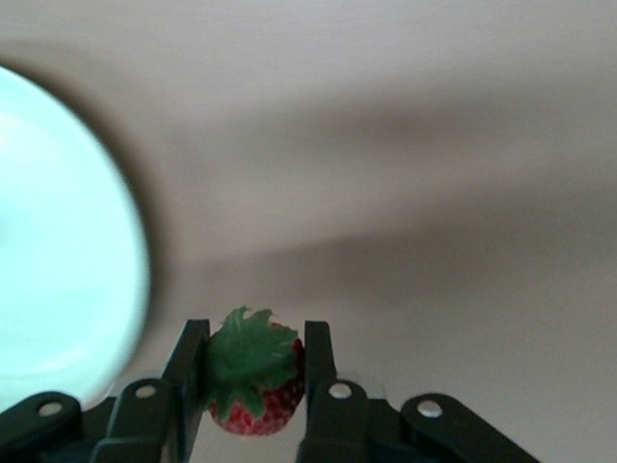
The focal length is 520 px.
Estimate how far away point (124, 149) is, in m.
0.253
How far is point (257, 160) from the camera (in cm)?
24.4
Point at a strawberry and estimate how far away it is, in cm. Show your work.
Position in the image: (254, 355)
Edge pixels: (253, 313), (253, 435)
Apparent size = 435 - 313 = 122 px
Real size ~ 3.2 cm
Distance from the camera = focal length * real size / apparent size = 520 * 3.2 / 122 = 13.6 cm
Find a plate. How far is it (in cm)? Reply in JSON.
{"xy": [39, 309], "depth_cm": 27.5}
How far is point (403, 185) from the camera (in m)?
0.236
